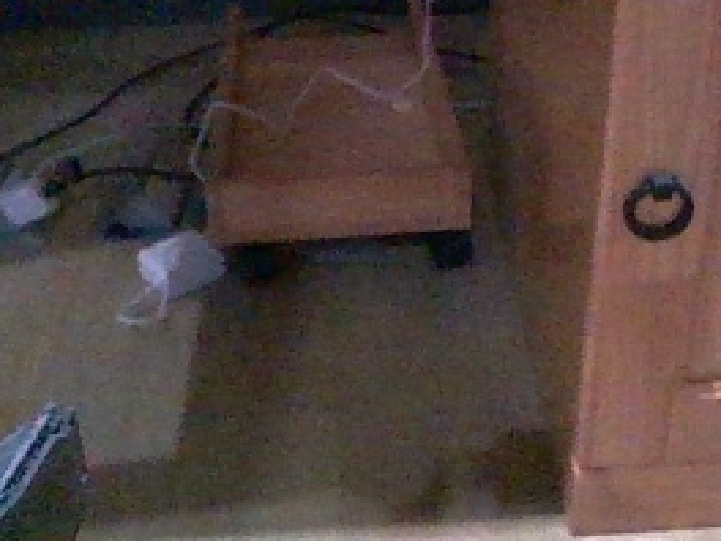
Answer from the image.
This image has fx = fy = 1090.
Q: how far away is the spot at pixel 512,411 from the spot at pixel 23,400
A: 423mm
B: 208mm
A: A: 423mm
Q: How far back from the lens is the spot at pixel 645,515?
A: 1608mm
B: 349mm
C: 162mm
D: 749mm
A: D: 749mm
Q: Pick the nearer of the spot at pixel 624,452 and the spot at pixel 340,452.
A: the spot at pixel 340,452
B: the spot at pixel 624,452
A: B: the spot at pixel 624,452
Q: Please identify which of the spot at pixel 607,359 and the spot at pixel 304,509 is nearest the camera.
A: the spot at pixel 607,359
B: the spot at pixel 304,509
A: A: the spot at pixel 607,359
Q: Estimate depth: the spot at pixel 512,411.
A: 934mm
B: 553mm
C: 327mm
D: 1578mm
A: A: 934mm
